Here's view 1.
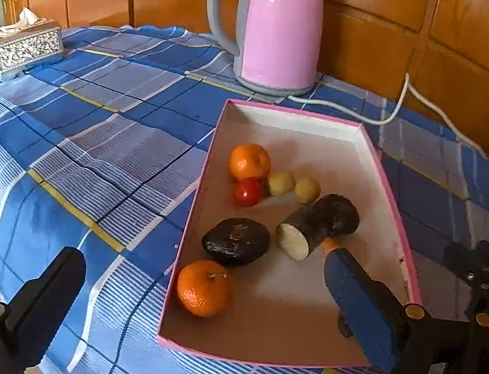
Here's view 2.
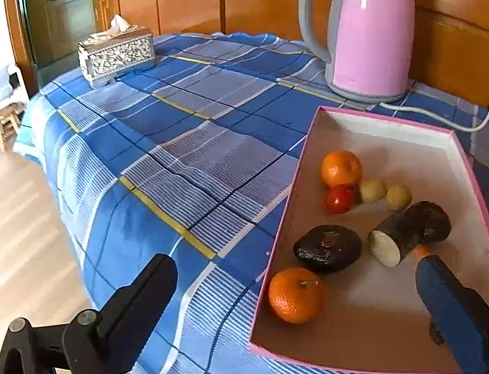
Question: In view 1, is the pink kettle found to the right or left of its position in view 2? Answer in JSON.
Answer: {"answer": "left"}

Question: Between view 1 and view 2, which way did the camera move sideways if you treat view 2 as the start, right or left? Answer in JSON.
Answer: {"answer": "right"}

